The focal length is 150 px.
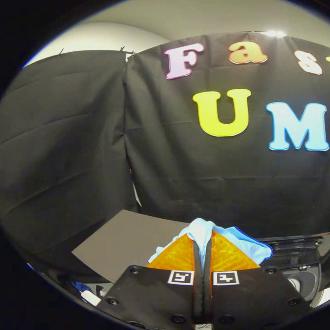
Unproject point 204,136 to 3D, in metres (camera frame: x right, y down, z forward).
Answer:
(0.228, -0.197, 0.866)

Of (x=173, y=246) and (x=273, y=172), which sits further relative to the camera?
(x=273, y=172)

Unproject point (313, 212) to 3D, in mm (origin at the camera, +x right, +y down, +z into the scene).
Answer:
(908, 348, 551)

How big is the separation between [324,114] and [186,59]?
0.935 m

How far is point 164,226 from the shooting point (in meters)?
0.445

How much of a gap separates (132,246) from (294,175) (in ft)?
2.882

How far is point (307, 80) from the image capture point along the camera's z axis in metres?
0.400

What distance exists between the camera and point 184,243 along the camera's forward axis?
4.18 inches

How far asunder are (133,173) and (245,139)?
76.9cm

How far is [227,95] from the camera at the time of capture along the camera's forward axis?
0.727 m

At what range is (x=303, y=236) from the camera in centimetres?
21.5

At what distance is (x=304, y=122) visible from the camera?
1.633 feet

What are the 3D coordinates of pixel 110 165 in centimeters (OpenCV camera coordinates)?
(-36.0, 0.5, 94.1)

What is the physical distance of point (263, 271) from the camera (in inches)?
1.88

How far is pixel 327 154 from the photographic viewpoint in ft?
1.458

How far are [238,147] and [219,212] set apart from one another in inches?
20.63

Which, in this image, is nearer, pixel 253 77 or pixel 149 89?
pixel 253 77

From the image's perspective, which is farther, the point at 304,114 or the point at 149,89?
the point at 149,89

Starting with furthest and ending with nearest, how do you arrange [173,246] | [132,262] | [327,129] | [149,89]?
[149,89] → [327,129] → [132,262] → [173,246]

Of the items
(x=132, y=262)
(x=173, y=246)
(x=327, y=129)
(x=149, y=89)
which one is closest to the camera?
(x=173, y=246)

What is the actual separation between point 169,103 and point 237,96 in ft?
1.367

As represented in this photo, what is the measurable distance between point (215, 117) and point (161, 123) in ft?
1.128

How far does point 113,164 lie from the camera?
954 millimetres
